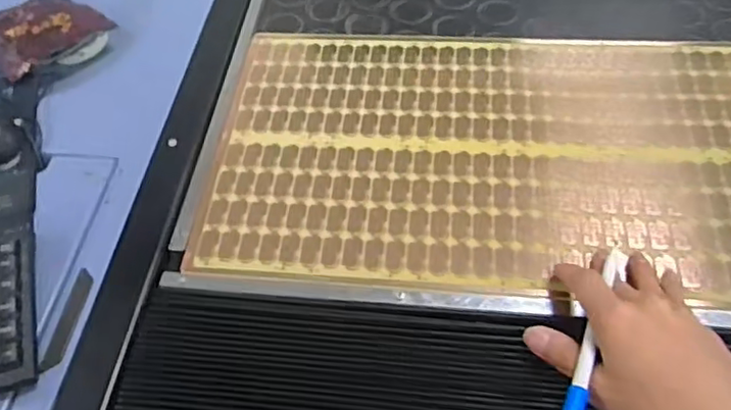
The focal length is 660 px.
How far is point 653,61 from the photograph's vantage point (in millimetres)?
626

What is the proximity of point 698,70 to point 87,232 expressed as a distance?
0.560 meters

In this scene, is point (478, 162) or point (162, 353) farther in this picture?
point (478, 162)

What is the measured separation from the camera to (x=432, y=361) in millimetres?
466

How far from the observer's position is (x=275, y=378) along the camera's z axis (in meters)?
0.476

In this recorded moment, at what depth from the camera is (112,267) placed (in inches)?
20.23

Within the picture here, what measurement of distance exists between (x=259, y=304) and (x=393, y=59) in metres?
0.285

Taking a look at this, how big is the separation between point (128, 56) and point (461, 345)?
0.453m

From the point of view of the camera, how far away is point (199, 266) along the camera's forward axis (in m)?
0.512

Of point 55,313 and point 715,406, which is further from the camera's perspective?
point 55,313

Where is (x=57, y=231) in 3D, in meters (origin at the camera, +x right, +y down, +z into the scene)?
(-0.254, 0.022, 0.534)

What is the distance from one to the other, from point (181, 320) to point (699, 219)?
401 millimetres

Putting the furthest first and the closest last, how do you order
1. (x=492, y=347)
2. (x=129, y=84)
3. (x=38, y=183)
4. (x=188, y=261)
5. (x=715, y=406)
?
(x=129, y=84) → (x=38, y=183) → (x=188, y=261) → (x=492, y=347) → (x=715, y=406)

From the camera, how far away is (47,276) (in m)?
0.506

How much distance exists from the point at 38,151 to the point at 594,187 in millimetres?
486

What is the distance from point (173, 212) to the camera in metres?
0.545

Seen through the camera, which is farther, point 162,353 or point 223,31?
point 223,31

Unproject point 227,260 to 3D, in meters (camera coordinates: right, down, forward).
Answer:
(-0.109, 0.044, 0.515)

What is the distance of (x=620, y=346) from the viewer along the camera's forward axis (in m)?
0.391

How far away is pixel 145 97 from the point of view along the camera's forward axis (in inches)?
24.95

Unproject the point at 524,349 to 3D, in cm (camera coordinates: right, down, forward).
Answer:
(10.6, 9.7, 44.5)

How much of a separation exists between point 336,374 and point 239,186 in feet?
0.605

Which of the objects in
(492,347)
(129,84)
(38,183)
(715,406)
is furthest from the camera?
(129,84)
